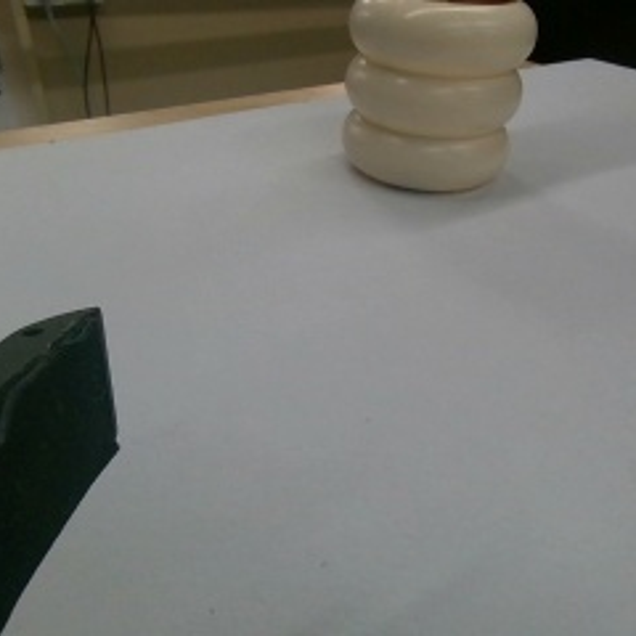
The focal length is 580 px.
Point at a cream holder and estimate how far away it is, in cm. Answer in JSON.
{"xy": [433, 80], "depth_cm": 30.5}
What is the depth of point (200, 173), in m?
0.35
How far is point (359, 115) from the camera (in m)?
0.34
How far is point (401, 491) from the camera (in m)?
0.17
